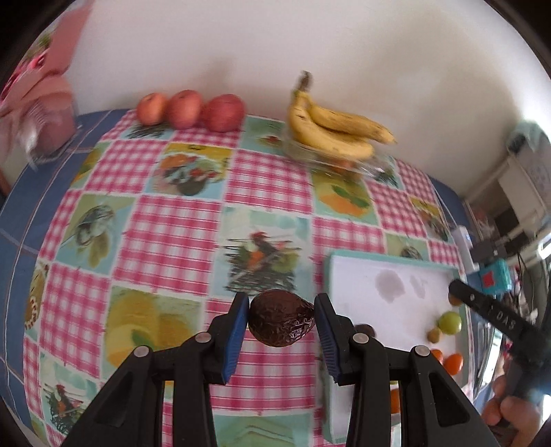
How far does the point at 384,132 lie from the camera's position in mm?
301

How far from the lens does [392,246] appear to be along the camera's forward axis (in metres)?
0.298

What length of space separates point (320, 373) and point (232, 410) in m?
0.103

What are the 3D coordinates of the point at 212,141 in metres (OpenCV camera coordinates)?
(-0.113, -0.170, 0.318)

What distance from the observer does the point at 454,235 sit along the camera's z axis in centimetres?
37.7

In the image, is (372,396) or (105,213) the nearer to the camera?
(372,396)

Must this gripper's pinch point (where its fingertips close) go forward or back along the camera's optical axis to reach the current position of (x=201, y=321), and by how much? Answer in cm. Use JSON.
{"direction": "forward", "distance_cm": 6.6}

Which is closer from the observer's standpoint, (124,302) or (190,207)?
(124,302)

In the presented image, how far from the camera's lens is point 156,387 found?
5.2 cm

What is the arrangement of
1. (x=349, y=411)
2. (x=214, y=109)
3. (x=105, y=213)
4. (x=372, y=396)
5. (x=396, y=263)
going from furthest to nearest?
(x=214, y=109) → (x=396, y=263) → (x=105, y=213) → (x=349, y=411) → (x=372, y=396)

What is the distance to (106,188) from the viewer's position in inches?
8.97

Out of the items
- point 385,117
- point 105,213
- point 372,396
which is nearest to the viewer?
point 372,396

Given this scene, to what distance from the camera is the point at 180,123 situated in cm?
30.0

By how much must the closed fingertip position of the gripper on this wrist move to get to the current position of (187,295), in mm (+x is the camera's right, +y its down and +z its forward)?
(-97, 22, 74)

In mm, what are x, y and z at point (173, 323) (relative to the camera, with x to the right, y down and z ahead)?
(-109, 84, 187)

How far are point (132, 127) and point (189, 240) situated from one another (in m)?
0.299

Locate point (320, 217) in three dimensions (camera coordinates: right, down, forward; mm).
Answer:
(56, -33, 286)

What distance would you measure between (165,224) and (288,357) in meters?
0.209

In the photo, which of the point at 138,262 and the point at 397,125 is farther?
the point at 397,125

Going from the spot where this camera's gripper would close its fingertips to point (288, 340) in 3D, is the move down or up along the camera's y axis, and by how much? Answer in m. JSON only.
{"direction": "down", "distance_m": 0.020}

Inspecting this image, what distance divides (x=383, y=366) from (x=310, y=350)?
0.172m

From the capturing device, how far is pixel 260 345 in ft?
0.655

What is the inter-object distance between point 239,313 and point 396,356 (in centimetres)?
7.0

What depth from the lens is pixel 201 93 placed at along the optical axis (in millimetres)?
334

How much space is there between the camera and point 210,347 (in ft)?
0.225

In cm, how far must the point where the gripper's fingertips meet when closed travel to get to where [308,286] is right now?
11.9

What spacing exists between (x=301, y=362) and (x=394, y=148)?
50.0 cm
